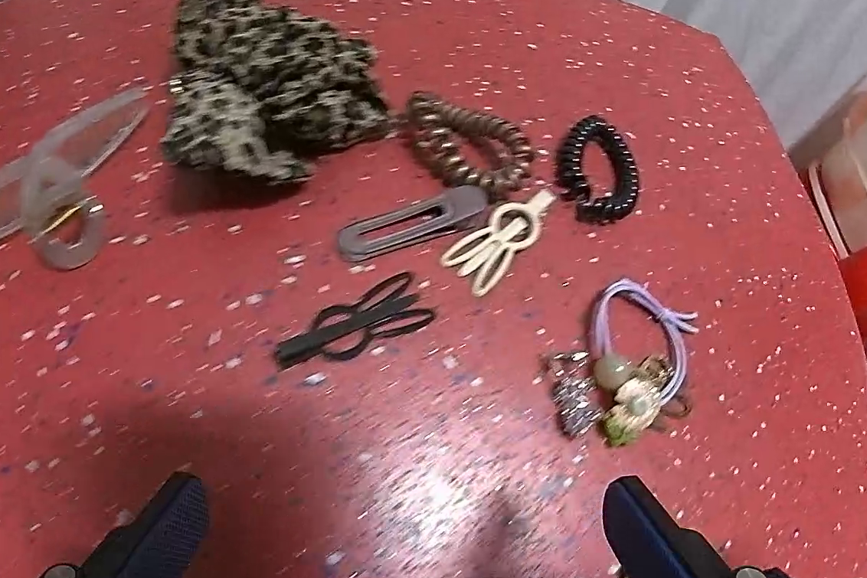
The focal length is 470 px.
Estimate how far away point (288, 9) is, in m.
0.146
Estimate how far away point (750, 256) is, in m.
0.210
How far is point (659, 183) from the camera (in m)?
0.211
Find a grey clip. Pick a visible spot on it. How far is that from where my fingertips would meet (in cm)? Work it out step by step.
Where the fingertips would meet: at (402, 465), depth ~ 13.1 cm
Grey clip: at (456, 210), depth ~ 17.0 cm
Forward = object depth - fingertip depth = 17.0 - 13.1 = 3.9 cm
Right of the fingertips ~ 2.0 cm
Down from the fingertips ~ -8.3 cm
Straight-line distance = sqrt(forward**2 + right**2 + down**2) = sqrt(3.9**2 + 2.0**2 + (-8.3)**2) = 9.4 cm
